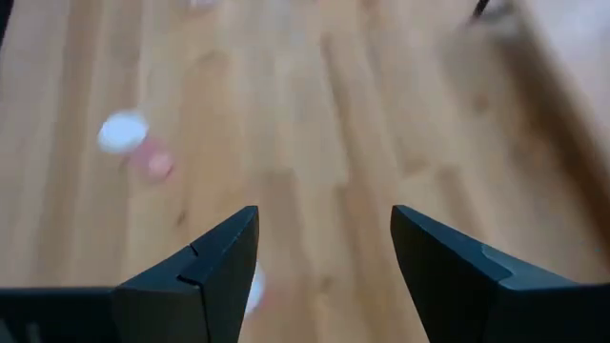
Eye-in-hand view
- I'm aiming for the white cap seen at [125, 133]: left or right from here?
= left
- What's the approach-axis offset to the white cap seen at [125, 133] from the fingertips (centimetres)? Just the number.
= 16.7
